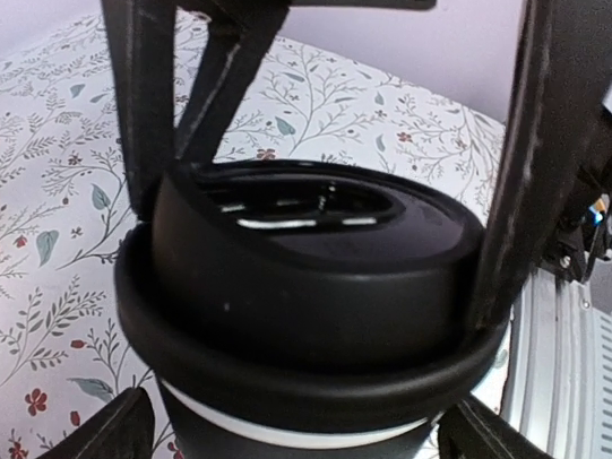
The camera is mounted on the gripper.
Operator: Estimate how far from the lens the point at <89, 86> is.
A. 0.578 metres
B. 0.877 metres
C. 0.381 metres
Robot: C
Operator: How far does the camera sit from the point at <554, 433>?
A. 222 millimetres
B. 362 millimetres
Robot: A
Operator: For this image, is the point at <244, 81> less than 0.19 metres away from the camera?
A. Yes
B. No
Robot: A
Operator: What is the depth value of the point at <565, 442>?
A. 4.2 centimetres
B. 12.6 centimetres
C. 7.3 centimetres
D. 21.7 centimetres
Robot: D
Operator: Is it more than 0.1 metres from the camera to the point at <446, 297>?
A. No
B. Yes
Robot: A
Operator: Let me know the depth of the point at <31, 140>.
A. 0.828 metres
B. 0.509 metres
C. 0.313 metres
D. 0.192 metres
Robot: C
